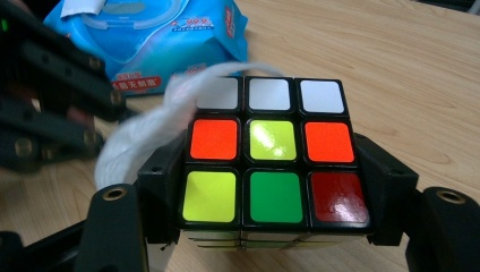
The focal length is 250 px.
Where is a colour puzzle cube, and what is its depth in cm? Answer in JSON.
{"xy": [272, 195], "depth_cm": 7.5}
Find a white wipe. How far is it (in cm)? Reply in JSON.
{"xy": [148, 130], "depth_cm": 8.6}
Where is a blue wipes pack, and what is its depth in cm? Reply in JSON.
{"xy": [157, 39], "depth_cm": 22.9}
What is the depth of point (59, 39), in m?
0.116
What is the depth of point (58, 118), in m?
0.103
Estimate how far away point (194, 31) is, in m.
0.227
